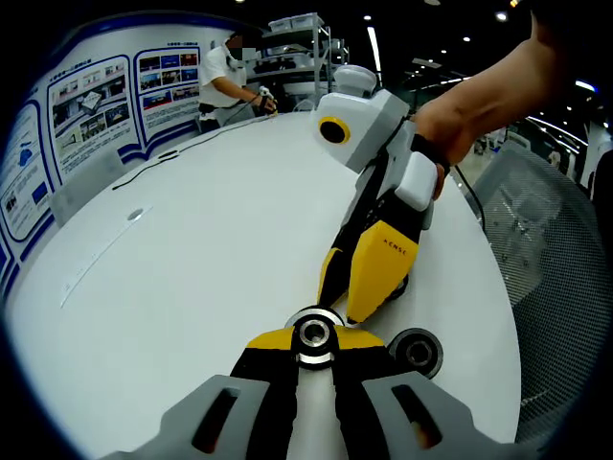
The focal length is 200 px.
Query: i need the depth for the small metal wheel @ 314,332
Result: Approx. 126 mm
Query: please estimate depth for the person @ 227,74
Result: Approx. 990 mm
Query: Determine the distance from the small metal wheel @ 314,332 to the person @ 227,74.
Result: Approx. 1572 mm
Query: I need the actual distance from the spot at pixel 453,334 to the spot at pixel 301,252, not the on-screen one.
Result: Approx. 166 mm
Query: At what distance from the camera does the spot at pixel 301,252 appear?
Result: Approx. 206 mm
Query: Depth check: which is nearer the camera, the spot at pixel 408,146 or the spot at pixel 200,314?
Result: The spot at pixel 408,146
